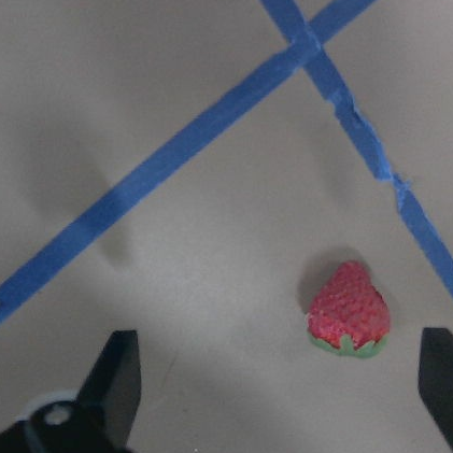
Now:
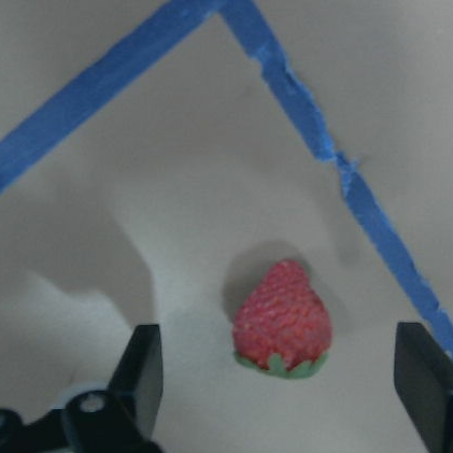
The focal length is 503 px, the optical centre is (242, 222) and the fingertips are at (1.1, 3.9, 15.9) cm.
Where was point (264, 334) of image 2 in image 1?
[336, 318]
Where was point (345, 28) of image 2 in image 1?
[401, 77]
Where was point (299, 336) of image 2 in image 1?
[365, 320]
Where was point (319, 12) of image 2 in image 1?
[380, 65]
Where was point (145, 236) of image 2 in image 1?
[238, 240]
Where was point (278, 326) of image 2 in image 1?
[347, 313]
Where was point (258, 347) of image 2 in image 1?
[331, 329]
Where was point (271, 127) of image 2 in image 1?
[341, 154]
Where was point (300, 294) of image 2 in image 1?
[364, 288]
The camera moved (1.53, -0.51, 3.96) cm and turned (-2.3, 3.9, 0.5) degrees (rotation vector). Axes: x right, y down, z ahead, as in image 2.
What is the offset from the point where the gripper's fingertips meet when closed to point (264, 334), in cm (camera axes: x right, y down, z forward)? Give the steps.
In image 1: (336, 318)
Lens distortion: small
With the camera's turn undone = (336, 318) rotated by (2.3, -3.9, -0.5) degrees = (301, 296)
Parallax in y = 296 - 334 = -38 px
Pixels from centre = 296 - 222 = 74 px
Depth = (focal length × move down - pixels from centre × move ahead) / parallax = (503 × (-0.51) - 74 × 3.96) / (-38) = (-256.53 - 293.04) / (-38) = -549.57 / (-38) = 14.5 cm
Right of the camera = (x - centre x) × depth / focal length = (264 - 242) × 14.5 / 503 = 0.6 cm
Down from the camera = (y - centre y) × depth / focal length = (334 - 222) × 14.5 / 503 = 3.2 cm
Offset = (right, down, depth) - fingertips = (0.6, 3.2, 14.5) - (1.1, 3.9, 15.9) = (-0.5, -0.7, -1.4) cm
Between the fingers? yes
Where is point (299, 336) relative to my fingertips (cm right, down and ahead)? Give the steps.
In image 1: (365, 320)
Lens distortion: small
With the camera's turn undone = (365, 320) rotated by (2.3, -3.9, -0.5) degrees = (329, 297)
Parallax in y = 297 - 336 = -39 px
Pixels from centre = 297 - 222 = 75 px
Depth = (focal length × move down - pixels from centre × move ahead) / parallax = (503 × (-0.51) - 75 × 3.96) / (-39) = (-256.53 - 297) / (-39) = -553.53 / (-39) = 14.2 cm
Right of the camera = (x - centre x) × depth / focal length = (299 - 242) × 14.2 / 503 = 1.6 cm
Down from the camera = (y - centre y) × depth / focal length = (336 - 222) × 14.2 / 503 = 3.2 cm
Offset = (right, down, depth) - fingertips = (1.6, 3.2, 14.2) - (1.1, 3.9, 15.9) = (0.5, -0.7, -1.7) cm
Between the fingers? yes
